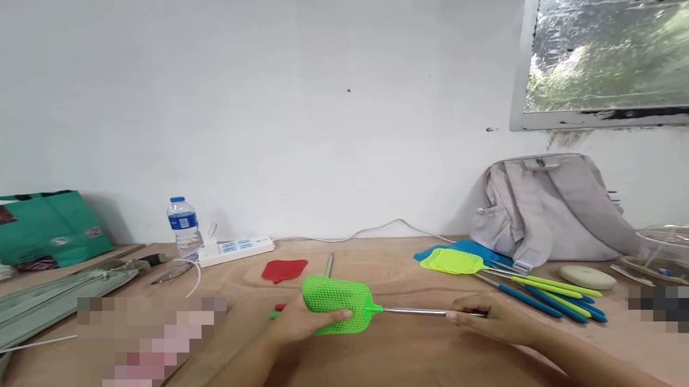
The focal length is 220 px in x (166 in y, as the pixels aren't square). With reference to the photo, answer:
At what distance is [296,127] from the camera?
2.069 feet

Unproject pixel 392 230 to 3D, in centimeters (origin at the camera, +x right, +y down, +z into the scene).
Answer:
(15.9, 16.3, 72.9)

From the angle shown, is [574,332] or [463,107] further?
[463,107]

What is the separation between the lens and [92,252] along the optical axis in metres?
0.670

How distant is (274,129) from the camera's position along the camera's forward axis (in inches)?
24.84

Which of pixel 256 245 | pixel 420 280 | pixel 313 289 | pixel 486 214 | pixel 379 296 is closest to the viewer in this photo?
pixel 313 289

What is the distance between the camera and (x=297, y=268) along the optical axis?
546 mm

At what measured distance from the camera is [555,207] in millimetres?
583

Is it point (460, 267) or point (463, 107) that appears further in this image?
point (463, 107)

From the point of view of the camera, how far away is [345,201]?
0.696 m

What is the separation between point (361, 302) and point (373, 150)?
0.519 meters

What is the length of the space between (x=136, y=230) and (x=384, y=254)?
2.795ft

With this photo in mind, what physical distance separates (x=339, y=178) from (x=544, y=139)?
2.093 ft

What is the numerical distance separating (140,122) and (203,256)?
1.821ft

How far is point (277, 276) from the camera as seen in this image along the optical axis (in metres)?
0.510

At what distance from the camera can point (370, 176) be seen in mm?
681

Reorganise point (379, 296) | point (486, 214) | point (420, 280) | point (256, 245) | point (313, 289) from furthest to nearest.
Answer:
point (256, 245) → point (486, 214) → point (420, 280) → point (379, 296) → point (313, 289)

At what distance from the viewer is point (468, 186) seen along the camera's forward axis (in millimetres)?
705

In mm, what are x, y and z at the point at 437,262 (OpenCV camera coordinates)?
(228, 223, 541)

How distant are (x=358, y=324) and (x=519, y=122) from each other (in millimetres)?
853

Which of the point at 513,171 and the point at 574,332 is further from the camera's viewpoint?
the point at 513,171

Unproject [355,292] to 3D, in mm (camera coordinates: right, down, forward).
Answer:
(16, 188, 314)

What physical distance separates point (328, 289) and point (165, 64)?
865 millimetres
